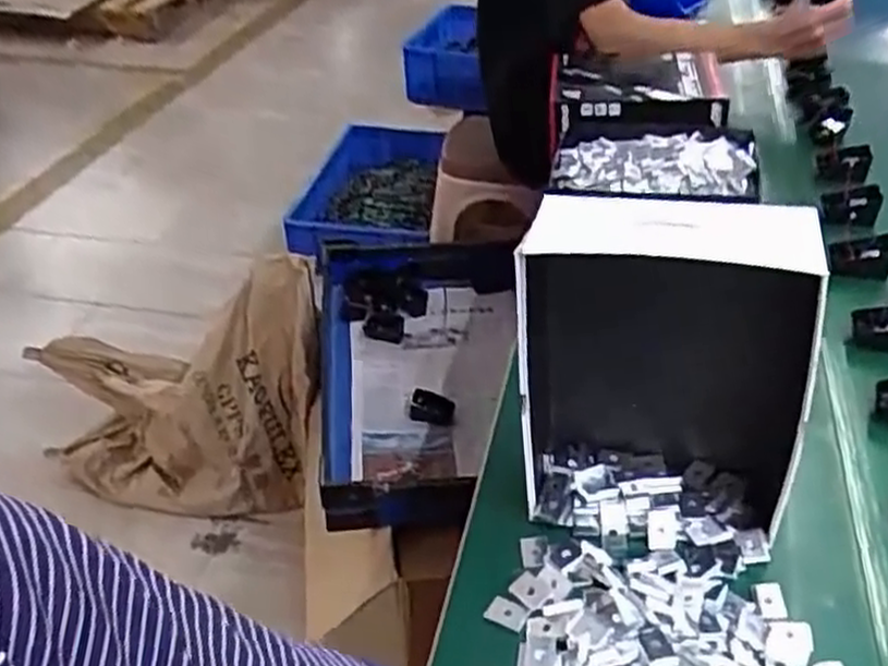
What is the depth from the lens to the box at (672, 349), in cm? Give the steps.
Opposite edges: (772, 205), (772, 544)
True span parallel to the image plane ≈ 24.7 cm
Span in the image = 544 - 205 = 339 px
Focal length ≈ 860 px
Depth = focal length * true span / span in the image = 860 * 24.7 / 339 = 62.7 cm
